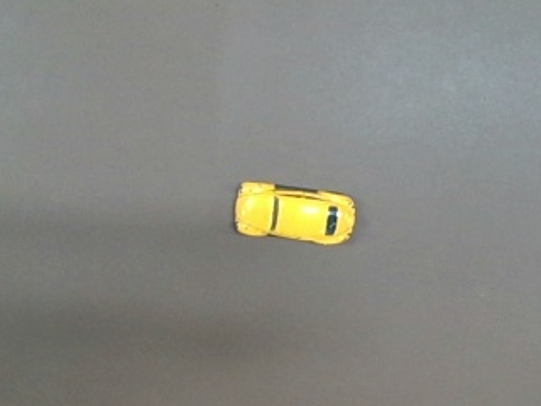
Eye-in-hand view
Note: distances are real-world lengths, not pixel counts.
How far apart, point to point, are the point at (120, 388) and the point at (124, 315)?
7.3 cm
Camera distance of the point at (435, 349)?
59.6 cm
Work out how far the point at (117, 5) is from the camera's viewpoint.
59.7 cm
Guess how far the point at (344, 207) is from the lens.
56.8 cm
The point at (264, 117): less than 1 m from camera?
yes
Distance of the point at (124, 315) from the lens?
62.4 cm
